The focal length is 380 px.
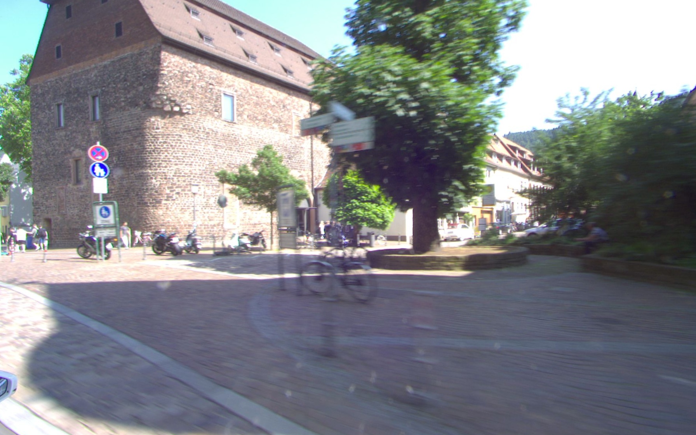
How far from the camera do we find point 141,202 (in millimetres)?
28347

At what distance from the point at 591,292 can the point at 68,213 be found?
38.0m

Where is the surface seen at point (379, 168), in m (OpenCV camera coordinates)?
(1.10, -1.64, 13.41)

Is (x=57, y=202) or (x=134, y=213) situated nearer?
(x=134, y=213)

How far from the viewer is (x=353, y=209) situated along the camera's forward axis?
88.4 ft

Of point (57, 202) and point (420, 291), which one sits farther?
point (57, 202)

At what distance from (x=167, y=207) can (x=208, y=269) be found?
18.2m

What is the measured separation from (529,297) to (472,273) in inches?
140

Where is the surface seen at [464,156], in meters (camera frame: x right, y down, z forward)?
(4.03, -2.03, 13.17)

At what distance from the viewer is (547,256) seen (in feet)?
48.2

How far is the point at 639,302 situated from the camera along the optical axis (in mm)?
6094

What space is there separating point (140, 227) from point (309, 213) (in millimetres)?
15317

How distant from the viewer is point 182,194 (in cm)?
2846

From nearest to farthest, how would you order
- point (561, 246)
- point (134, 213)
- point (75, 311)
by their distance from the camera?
point (75, 311), point (561, 246), point (134, 213)

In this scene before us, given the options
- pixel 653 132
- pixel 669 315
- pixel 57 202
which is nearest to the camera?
pixel 669 315

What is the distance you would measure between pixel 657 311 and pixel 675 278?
2124 mm

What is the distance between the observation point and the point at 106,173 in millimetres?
14882

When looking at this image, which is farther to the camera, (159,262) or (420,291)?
(159,262)

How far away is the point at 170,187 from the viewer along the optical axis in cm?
2813

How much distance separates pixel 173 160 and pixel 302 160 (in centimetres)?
1261

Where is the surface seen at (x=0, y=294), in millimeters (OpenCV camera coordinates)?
(-7500, 1601, 8339)

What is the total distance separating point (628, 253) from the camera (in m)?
9.56

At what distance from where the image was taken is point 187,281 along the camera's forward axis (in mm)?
9583
